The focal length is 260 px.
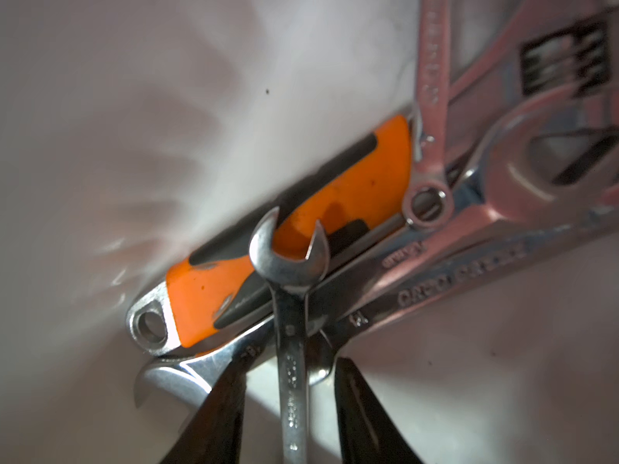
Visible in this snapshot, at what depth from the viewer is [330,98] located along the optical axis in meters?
0.085

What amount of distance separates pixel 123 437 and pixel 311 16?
0.160 metres

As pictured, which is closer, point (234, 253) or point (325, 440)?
point (234, 253)

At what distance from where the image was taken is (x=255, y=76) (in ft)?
0.275

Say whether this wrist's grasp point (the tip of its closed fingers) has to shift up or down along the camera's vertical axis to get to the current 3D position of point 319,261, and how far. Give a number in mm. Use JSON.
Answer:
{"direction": "up", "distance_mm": 41}

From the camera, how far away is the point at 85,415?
0.295 feet

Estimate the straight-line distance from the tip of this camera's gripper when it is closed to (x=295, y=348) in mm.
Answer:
15

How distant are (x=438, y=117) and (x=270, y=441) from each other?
0.438 ft

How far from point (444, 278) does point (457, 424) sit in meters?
0.059

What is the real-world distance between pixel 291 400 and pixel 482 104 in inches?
4.23

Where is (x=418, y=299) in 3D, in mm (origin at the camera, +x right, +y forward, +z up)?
(35, 89, -20)

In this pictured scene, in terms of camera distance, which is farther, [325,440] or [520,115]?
[325,440]

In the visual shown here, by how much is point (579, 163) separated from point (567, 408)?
3.05 inches

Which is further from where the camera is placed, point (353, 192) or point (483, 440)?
point (483, 440)

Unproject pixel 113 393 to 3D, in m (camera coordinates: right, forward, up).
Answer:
(-0.080, 0.100, -0.062)

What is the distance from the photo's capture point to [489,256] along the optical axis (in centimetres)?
8.3

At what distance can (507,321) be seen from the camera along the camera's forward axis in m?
0.096

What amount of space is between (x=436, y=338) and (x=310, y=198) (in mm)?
67

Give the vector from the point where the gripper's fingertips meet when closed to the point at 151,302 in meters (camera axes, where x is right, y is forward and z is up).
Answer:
(-0.053, 0.001, 0.024)

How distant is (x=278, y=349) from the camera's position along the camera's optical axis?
0.090 metres

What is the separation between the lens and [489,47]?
7.6 centimetres

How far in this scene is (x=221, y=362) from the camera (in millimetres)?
98

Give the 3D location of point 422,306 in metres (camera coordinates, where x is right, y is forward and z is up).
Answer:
(0.037, 0.090, -0.023)

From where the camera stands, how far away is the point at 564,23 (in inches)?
2.82

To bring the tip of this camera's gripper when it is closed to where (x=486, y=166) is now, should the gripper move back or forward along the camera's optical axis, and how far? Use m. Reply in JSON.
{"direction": "back", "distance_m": 0.018}
